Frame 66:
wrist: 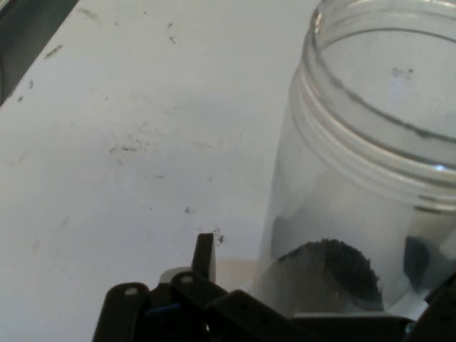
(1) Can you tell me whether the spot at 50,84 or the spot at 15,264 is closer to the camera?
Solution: The spot at 15,264.
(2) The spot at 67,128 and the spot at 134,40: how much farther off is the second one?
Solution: 5.8 cm.
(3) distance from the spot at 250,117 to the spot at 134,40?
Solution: 13.1 cm.
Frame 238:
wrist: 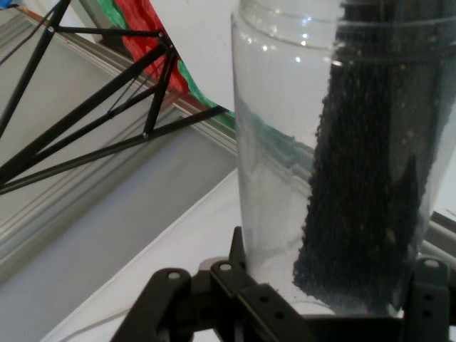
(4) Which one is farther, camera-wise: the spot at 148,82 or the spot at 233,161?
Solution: The spot at 148,82.
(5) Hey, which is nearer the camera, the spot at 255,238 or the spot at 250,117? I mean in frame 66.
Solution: The spot at 255,238.
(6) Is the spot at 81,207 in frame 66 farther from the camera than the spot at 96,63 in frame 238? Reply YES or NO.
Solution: NO.
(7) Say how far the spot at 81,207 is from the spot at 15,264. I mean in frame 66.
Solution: 5.0 cm.
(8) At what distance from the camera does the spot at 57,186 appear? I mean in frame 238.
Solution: 103.7 cm.
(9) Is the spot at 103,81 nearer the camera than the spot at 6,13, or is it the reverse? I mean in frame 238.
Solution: The spot at 103,81.
